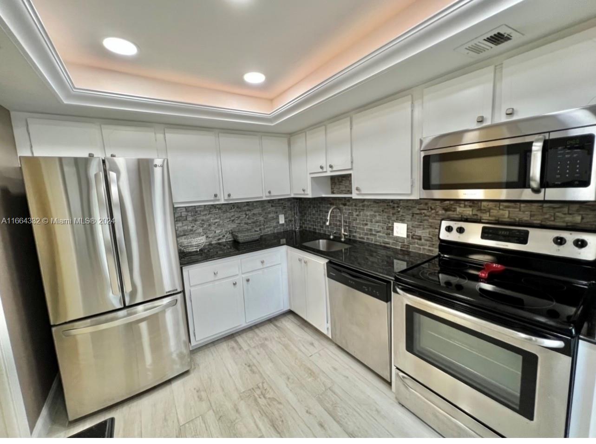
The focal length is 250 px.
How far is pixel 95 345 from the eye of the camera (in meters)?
1.73

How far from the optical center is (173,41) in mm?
1523

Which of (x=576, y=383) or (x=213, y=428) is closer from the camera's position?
(x=576, y=383)

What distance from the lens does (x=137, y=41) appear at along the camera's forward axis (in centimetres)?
151

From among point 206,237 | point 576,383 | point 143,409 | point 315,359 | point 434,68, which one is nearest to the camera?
point 576,383

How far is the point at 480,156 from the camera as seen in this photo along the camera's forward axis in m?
1.40

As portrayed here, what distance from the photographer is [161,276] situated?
1.93 m

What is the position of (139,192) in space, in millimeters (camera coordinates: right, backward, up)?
(-1148, -1791, 210)

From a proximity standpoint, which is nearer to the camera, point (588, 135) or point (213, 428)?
point (588, 135)

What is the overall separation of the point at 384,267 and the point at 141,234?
1806mm

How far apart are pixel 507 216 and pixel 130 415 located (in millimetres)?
2942

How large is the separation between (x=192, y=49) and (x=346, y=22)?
3.28 ft

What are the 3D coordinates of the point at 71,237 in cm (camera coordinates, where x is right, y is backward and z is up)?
(-146, -160, -10)

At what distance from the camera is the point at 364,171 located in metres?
2.16

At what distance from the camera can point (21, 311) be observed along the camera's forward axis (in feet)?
5.22

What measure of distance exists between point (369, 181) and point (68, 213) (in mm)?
2165

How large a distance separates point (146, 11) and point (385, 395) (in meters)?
2.81

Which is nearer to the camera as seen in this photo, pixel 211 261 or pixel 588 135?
pixel 588 135

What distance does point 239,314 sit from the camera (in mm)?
2619

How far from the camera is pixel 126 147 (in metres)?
2.18

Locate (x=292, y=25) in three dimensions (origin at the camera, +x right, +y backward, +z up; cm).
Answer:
(-3, -144, 115)

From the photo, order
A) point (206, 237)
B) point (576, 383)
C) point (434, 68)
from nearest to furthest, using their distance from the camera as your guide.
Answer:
point (576, 383), point (434, 68), point (206, 237)

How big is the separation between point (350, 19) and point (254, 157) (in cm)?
169
